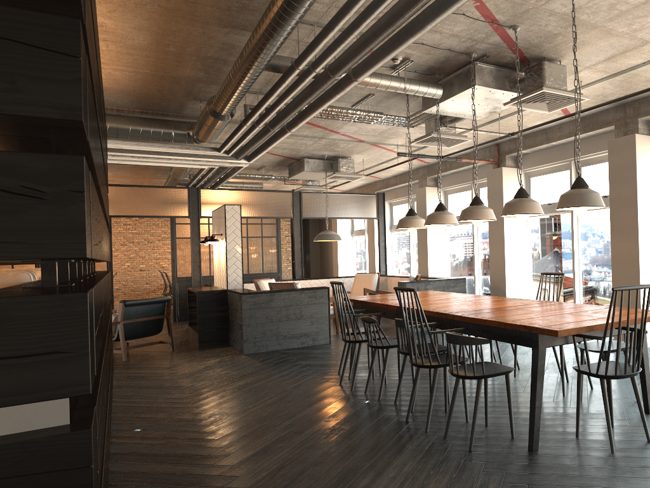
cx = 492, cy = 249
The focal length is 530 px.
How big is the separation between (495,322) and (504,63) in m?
2.76

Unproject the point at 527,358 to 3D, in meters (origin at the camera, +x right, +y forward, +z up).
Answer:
(0.42, 6.22, -1.28)

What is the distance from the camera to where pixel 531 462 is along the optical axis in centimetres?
317

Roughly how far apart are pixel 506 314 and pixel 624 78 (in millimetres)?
3200

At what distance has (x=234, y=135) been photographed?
20.3ft

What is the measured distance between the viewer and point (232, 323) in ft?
25.2

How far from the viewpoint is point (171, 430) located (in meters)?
3.99

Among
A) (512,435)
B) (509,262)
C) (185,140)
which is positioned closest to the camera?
(512,435)

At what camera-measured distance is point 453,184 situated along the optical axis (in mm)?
10850

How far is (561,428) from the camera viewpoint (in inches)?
147

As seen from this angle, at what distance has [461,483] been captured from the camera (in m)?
2.92

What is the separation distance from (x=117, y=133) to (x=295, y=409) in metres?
4.21

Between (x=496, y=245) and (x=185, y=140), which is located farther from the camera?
(x=496, y=245)

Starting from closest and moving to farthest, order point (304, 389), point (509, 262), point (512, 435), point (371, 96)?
1. point (512, 435)
2. point (304, 389)
3. point (371, 96)
4. point (509, 262)

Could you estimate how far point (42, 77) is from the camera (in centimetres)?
145

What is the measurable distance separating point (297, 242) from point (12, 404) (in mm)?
10607

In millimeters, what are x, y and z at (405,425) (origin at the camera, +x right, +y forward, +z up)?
(-640, 3930, -1309)

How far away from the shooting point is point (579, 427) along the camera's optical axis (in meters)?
3.57

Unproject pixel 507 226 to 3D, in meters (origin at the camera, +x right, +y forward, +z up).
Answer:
(0.25, 8.89, 0.38)

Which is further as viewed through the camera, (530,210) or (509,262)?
(509,262)

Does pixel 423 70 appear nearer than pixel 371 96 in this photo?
Yes

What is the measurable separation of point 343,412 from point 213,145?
19.8ft

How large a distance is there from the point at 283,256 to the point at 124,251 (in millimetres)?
3950
